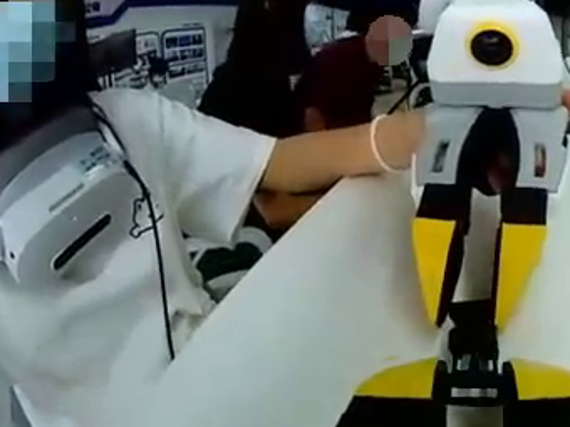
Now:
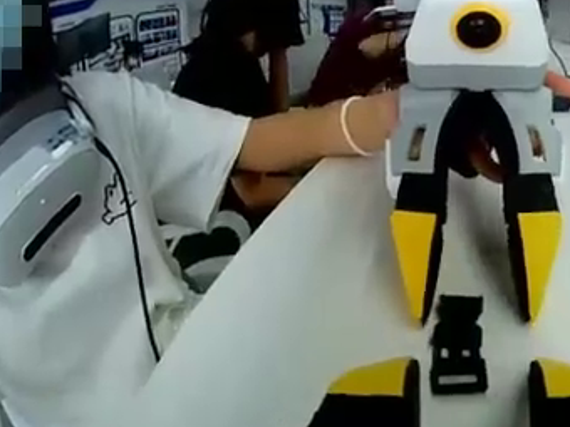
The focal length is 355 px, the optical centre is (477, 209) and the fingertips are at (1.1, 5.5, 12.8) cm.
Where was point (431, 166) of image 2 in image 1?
[453, 178]
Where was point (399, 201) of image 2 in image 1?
[421, 209]
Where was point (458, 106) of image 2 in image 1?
[480, 122]
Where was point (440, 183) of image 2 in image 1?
[461, 195]
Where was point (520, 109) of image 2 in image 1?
[535, 127]
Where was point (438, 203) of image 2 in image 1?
[459, 213]
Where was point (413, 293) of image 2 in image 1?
[429, 299]
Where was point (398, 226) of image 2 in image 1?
[418, 234]
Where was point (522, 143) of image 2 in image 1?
[525, 158]
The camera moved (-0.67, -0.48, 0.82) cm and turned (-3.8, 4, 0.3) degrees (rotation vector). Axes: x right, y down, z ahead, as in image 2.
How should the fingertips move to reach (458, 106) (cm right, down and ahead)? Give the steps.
In image 1: (480, 122)
Lens distortion: too large to triangulate
Estimated depth ≈ 19.6 cm
Right of the camera ≈ -1.1 cm
Down from the camera ≈ -5.9 cm
Offset = (right, down, depth) − fingertips = (-1.1, -5.9, 19.6) − (1.1, 5.5, 12.8) = (-2.2, -11.4, 6.8) cm
Would closing now pinch that exact spot? no
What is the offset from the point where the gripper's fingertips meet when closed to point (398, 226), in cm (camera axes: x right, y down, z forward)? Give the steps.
In image 1: (418, 234)
Lens distortion: too large to triangulate
Estimated depth ≈ 16.0 cm
Right of the camera = (x − centre x) × depth ÷ focal length = (398 − 477) × 16.0 ÷ 355 = -3.6 cm
Down from the camera = (y − centre y) × depth ÷ focal length = (226 − 209) × 16.0 ÷ 355 = 0.8 cm
Offset = (right, down, depth) − fingertips = (-3.6, 0.8, 16.0) − (1.1, 5.5, 12.8) = (-4.7, -4.7, 3.2) cm
Would closing now pinch that exact spot? no
